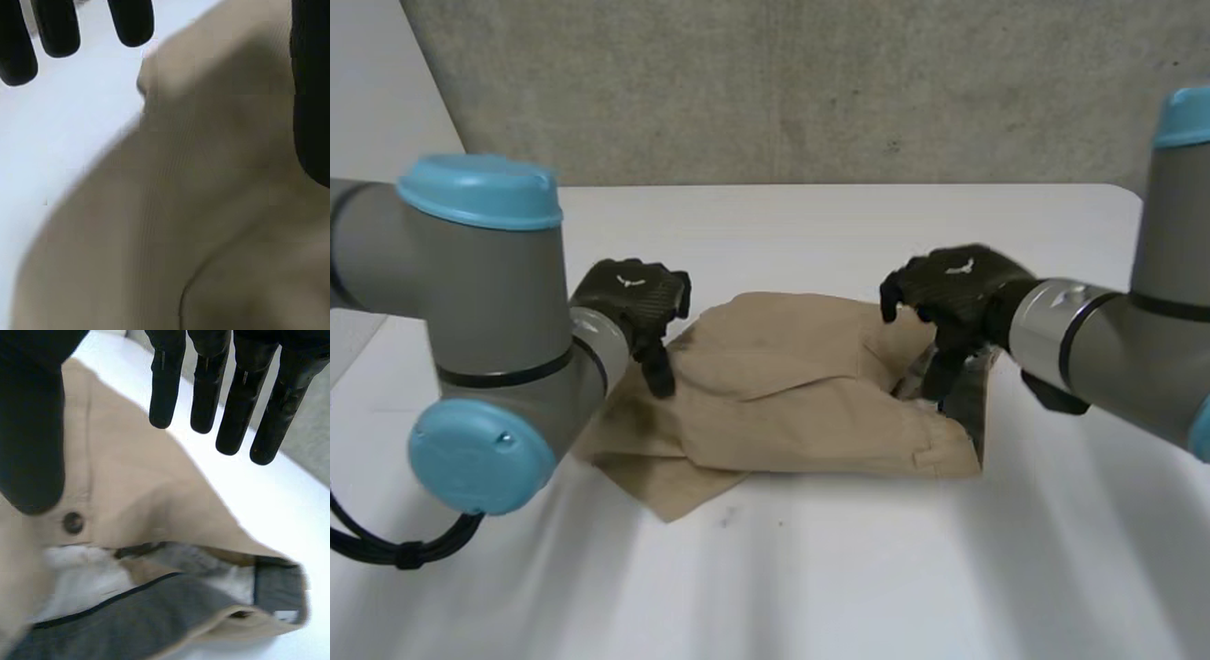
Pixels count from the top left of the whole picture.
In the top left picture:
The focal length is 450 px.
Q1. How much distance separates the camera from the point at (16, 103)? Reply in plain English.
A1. The point at (16, 103) is at a depth of 49.3 centimeters.

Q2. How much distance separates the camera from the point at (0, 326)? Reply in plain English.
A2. The point at (0, 326) is at a depth of 25.9 centimeters.

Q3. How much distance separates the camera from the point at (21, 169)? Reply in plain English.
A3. The point at (21, 169) is at a depth of 38.5 centimeters.

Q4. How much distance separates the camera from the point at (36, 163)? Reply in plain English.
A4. The point at (36, 163) is at a depth of 38.3 centimeters.

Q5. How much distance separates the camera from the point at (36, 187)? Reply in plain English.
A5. The point at (36, 187) is at a depth of 35.5 centimeters.

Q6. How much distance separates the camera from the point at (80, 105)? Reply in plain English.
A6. The point at (80, 105) is at a depth of 43.6 centimeters.

